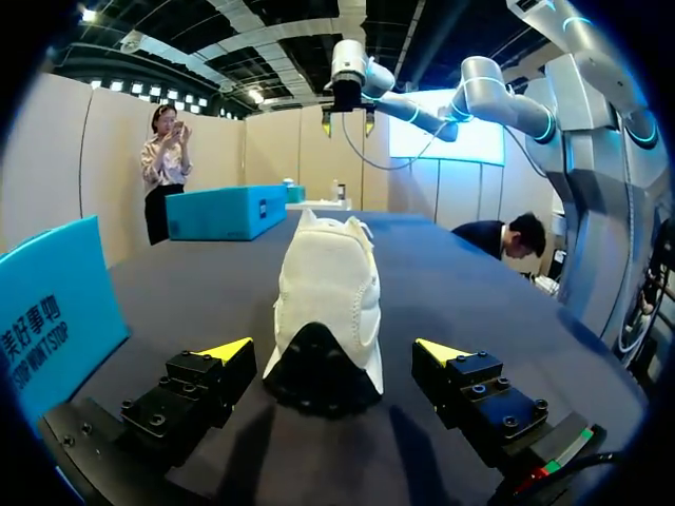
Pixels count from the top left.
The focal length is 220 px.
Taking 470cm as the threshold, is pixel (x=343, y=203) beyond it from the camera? no
